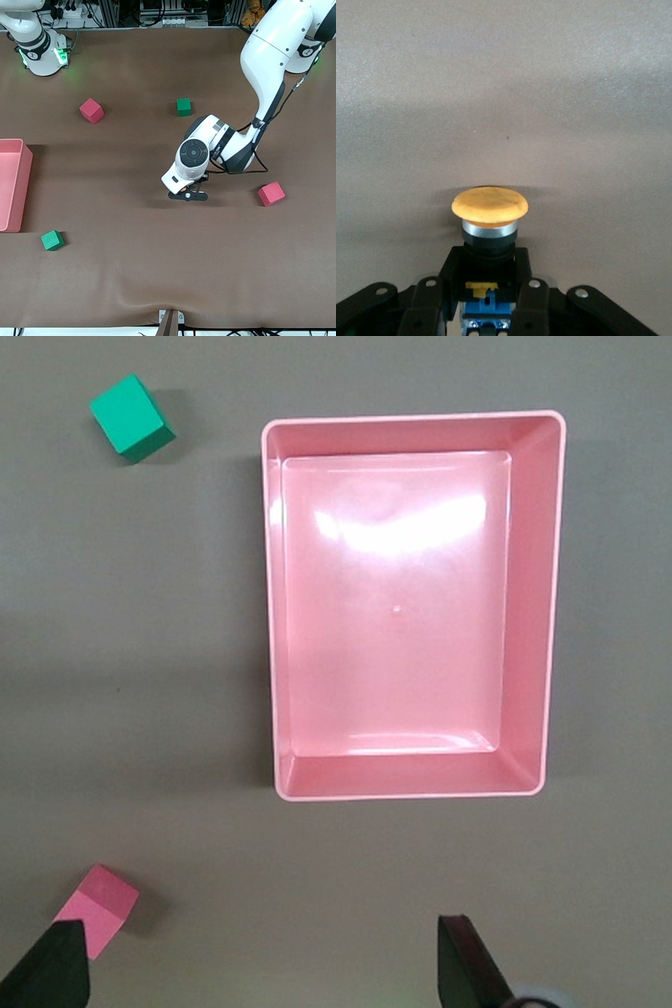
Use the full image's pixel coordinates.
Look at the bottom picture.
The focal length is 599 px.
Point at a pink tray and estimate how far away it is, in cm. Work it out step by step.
Location: (544, 614)
Opposite edges: (413, 417), (422, 798)
Size in the image = √((422 − 413)² + (798 − 417)²) = 381 px
Physical size ≈ 32.4 cm
Depth = focal length × physical size / size in the image = 599 × 32.4 / 381 = 50.9 cm
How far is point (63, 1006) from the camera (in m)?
0.134
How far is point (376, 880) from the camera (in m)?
0.667
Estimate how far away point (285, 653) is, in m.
0.588
